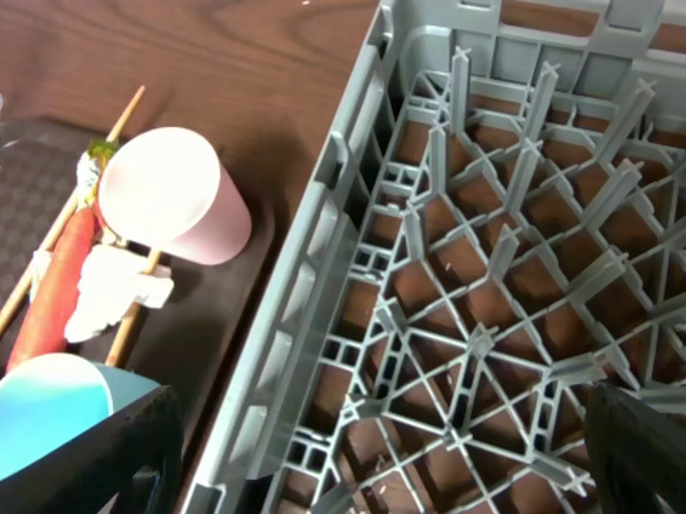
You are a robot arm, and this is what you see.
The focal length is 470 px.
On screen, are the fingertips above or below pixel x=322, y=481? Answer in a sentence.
In the photo, the fingertips are above pixel x=322, y=481.

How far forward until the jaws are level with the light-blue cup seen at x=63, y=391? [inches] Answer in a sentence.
The remaining forward travel before the fingers are even with the light-blue cup seen at x=63, y=391 is 5.5 inches.

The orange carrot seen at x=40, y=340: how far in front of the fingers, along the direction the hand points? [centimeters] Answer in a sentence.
Along the gripper's pointing direction, the orange carrot seen at x=40, y=340 lies ahead of the fingertips by 19.1 centimeters.

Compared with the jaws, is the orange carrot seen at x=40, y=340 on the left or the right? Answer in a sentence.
With respect to the fingers, the orange carrot seen at x=40, y=340 is located on the left.

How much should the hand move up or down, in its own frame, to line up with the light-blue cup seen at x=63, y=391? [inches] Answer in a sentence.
In the gripper's frame, the vertical correction needed to align with the light-blue cup seen at x=63, y=391 is 4.6 inches down.

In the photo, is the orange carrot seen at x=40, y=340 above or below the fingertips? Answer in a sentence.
The orange carrot seen at x=40, y=340 appears above the fingertips in the photo.

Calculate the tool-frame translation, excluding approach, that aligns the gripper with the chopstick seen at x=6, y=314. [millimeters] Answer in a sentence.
To line the gripper up with the chopstick seen at x=6, y=314 in its own frame, it should move 288 millimeters left and 113 millimeters down.

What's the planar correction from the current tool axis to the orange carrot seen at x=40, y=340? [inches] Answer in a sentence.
To center the orange carrot seen at x=40, y=340 on the tool axis, the gripper moves 9.5 inches left and 4.5 inches down.

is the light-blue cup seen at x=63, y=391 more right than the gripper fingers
No

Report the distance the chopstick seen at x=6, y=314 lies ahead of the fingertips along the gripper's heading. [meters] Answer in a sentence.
Along the tool axis, the chopstick seen at x=6, y=314 sits beyond the tool tip by 0.221 meters.

